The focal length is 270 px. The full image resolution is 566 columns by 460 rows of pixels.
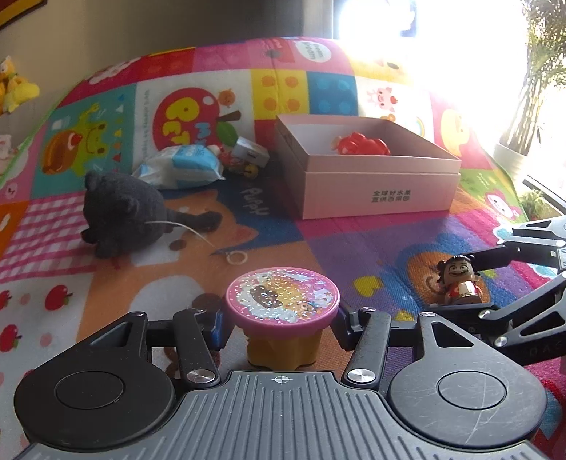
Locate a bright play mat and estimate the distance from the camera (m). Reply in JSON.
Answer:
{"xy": [97, 318], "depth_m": 0.162}

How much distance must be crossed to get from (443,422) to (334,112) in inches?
19.20

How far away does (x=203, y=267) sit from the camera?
0.214m

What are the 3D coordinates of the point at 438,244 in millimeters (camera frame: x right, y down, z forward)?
(158, 15, 242)

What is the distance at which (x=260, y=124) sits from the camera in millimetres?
420

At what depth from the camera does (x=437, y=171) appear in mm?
265

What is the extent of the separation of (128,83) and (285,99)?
28.0cm

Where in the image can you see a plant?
[541,64]

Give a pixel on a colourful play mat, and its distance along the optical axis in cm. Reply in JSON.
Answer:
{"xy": [214, 86], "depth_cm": 39.3}

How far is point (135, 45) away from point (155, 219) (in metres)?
1.187

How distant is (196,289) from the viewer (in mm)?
194

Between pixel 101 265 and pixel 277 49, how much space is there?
0.460m

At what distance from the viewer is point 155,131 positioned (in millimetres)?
377

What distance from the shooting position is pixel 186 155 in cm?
31.0

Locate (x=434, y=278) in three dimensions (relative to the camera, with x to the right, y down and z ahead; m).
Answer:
(0.130, 0.041, 0.204)

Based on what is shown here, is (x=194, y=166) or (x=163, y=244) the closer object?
(x=163, y=244)

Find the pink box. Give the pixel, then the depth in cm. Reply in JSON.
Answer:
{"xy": [374, 194], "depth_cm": 26.6}

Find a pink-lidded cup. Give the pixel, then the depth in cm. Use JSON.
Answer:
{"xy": [282, 303], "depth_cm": 11.4}

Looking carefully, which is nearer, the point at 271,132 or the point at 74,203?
the point at 74,203

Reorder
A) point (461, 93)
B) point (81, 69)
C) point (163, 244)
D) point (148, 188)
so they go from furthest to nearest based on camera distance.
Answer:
point (81, 69), point (461, 93), point (163, 244), point (148, 188)

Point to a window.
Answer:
[443, 46]

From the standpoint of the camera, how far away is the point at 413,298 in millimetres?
188

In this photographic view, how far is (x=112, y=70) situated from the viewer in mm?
379
